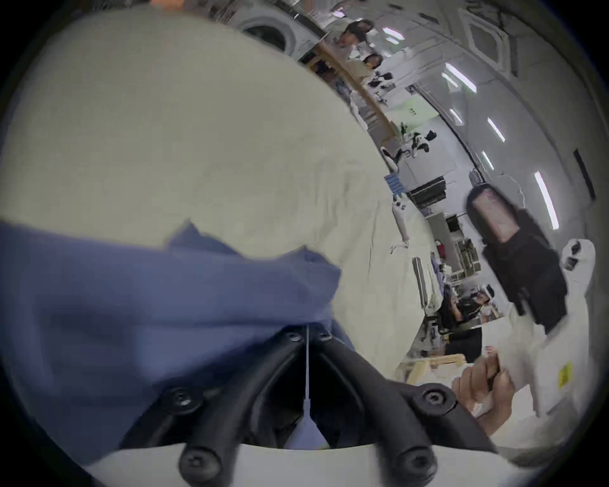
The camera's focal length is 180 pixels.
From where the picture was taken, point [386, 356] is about 9 in away.
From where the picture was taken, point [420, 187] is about 171 in away.
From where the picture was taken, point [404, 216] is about 19 in away.
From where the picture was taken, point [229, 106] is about 7 in away.
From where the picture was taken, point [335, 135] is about 15 in away.
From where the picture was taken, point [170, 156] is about 4 in away.
